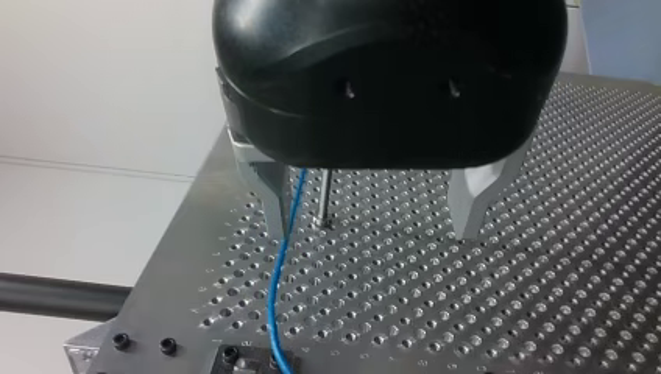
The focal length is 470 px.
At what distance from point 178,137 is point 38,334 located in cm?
69.2

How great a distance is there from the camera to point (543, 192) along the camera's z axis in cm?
52.2

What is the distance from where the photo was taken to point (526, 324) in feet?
1.202

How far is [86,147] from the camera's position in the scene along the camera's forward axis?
1.573m

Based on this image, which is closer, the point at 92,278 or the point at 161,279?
the point at 161,279

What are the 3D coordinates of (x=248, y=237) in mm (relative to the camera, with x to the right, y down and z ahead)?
(-76, 31, 411)

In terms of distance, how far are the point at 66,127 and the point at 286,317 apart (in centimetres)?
148.2

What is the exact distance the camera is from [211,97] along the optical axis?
1.440 meters

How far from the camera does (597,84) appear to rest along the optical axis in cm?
83.2

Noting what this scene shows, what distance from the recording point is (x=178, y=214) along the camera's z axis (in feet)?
1.404

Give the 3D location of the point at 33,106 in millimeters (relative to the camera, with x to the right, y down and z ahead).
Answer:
(-950, -299, 1492)

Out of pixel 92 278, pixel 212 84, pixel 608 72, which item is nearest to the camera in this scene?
pixel 608 72

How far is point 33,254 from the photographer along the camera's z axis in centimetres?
131.9

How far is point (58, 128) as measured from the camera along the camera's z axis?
5.041ft

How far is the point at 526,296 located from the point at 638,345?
8.4 cm

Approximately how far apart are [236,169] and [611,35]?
3.491 feet

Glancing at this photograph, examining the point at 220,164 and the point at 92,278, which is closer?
the point at 220,164

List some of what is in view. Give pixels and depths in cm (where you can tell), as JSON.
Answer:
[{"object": "post", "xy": [325, 200], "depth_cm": 42.6}, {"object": "cable", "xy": [281, 264]}]
